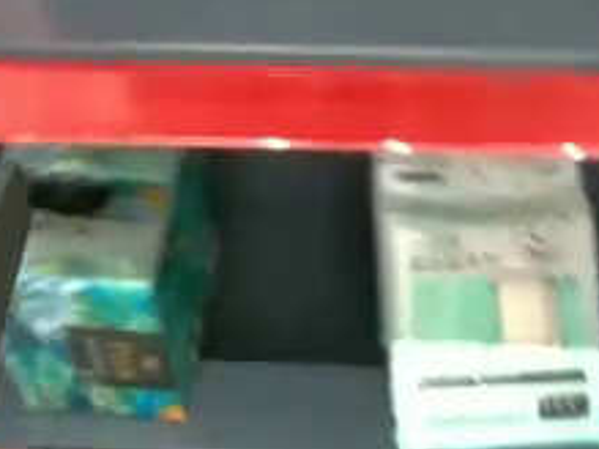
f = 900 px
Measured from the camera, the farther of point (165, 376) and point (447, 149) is point (165, 376).
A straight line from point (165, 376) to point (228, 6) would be 33.0 cm long.
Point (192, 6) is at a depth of 44.4 cm.
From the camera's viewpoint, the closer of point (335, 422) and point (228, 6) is point (228, 6).
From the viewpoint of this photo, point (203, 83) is 41.9 cm away.
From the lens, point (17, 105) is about 42.9 cm away.
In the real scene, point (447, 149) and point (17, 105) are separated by 20.7 cm, point to point.
